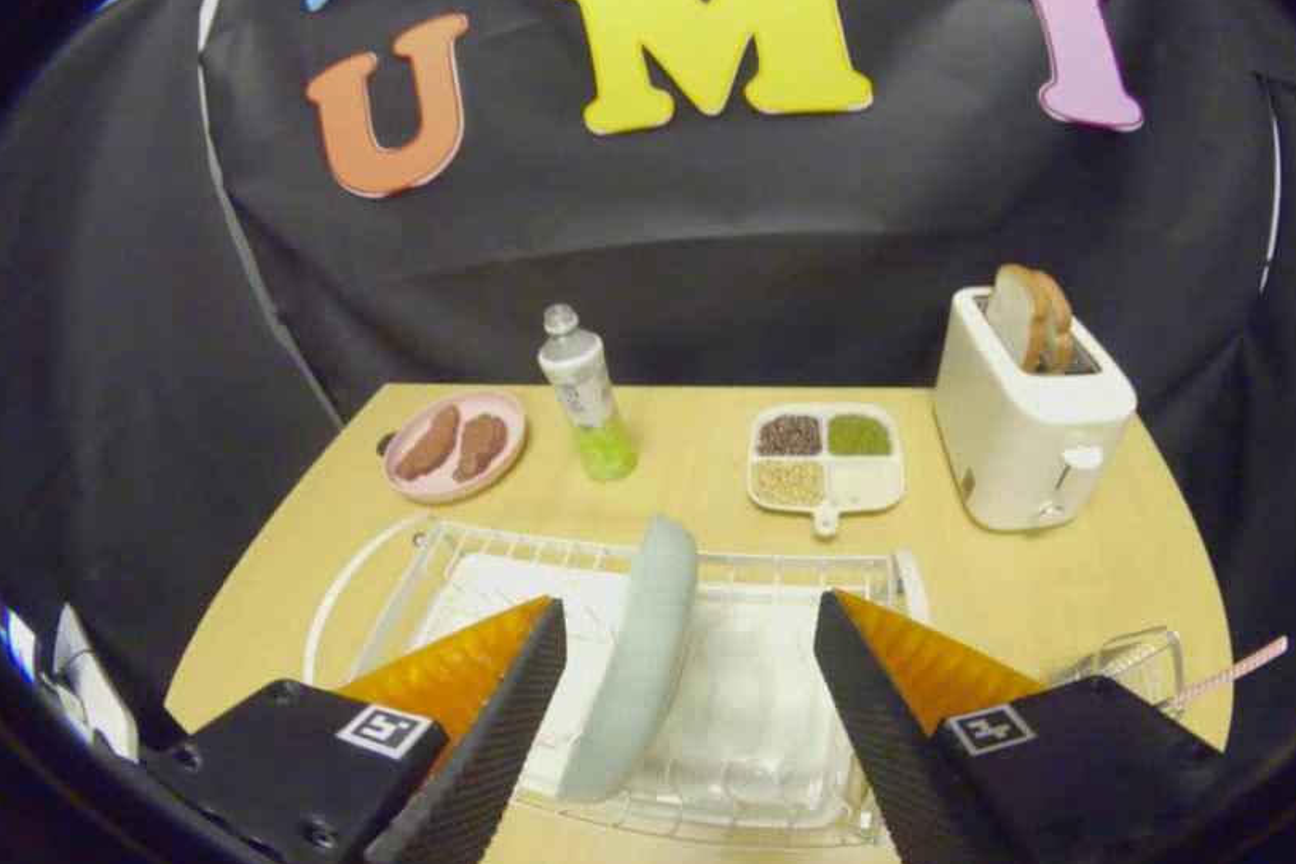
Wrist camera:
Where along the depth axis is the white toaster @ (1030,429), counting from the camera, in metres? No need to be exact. around 0.35m
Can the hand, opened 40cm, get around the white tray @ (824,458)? yes
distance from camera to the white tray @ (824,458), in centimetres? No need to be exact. around 56cm
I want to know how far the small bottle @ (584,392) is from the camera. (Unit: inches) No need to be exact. around 19in
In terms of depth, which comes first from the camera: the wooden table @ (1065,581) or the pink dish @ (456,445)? the wooden table
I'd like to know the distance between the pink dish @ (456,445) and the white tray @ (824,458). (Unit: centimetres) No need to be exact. around 47cm
